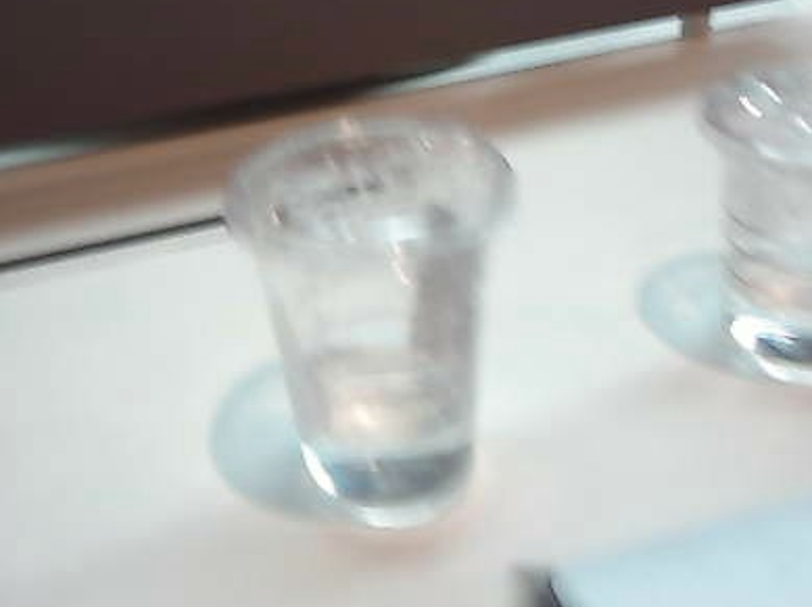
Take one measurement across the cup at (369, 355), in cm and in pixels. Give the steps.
Physical size: about 14.1 cm
Edges: (369, 119), (369, 505)
Size in the image = 505 - 119 = 386 px
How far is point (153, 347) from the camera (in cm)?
45.4
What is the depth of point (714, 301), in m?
0.449
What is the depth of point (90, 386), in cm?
43.0
